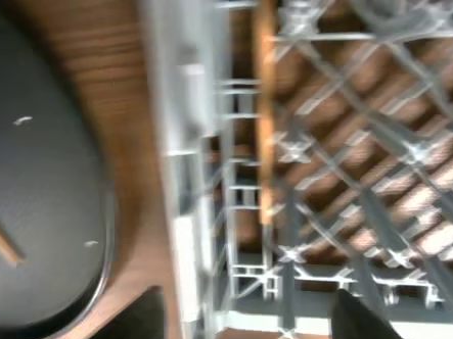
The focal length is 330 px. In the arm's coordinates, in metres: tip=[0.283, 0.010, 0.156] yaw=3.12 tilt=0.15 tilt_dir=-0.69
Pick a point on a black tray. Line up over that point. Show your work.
Black tray: pixel (3, 126)
Going straight down, the gripper lands at: (267, 166)
Error right in the image ≈ -0.214 m
Error up in the image ≈ 0.019 m
Image right, in the arm's axes = (cos(yaw), sin(yaw)) = (cos(3.12), sin(3.12)) = (-1.000, 0.022)
Image up, in the arm's axes = (-sin(yaw), cos(yaw)) = (-0.022, -1.000)
Move = error right · image right + error up · image up = -0.214 · (-1.000, 0.022) + 0.019 · (-0.022, -1.000) = (0.214, -0.024) m
Goal = tip + move = (0.283, 0.010) + (0.214, -0.024) = (0.497, -0.014) m
Distance to move = √(0.214² + (-0.024)²) = 0.215 m
Lined up to begin with (within 0.02 m)? 0.215 ≥ 0.02, so no
